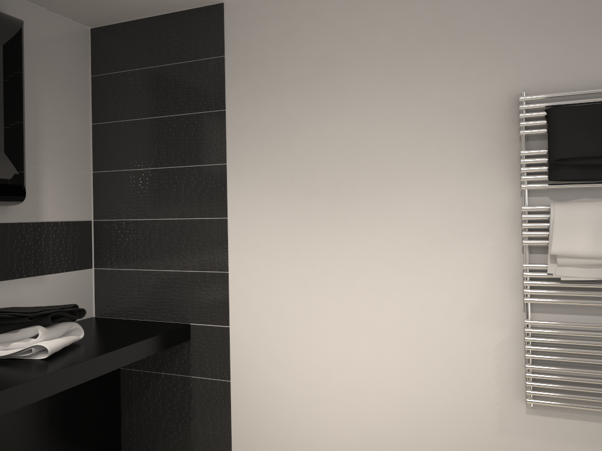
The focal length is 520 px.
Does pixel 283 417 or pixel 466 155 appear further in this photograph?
pixel 283 417

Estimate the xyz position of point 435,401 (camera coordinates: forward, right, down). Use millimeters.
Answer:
(2294, 594, 851)

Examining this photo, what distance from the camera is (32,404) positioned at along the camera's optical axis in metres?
2.40

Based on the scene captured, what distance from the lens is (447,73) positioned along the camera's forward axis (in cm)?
228

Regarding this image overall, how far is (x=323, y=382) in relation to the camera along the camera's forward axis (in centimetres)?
249

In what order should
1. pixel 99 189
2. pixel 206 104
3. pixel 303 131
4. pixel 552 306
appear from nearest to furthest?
pixel 552 306 < pixel 303 131 < pixel 206 104 < pixel 99 189

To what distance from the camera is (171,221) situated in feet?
9.24

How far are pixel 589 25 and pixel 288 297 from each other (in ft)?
5.74

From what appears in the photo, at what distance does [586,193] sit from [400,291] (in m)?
0.86

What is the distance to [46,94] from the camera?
2744mm

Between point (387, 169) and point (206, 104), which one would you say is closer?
point (387, 169)

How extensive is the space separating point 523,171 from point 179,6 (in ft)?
6.26

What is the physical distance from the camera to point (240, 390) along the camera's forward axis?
2.66 meters

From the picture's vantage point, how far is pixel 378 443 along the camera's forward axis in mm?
2390

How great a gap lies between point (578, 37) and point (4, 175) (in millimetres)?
2457

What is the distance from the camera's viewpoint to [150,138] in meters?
2.87

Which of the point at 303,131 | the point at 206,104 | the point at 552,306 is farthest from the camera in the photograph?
the point at 206,104

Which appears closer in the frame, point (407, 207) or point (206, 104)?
point (407, 207)

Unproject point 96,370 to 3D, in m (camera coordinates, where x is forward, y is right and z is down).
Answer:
(2.14, -0.84, 0.67)

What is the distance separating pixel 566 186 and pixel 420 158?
23.4 inches

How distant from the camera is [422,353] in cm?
232

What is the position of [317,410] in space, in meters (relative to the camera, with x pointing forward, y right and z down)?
(2.50, 0.08, 0.97)

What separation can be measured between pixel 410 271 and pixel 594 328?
29.6 inches
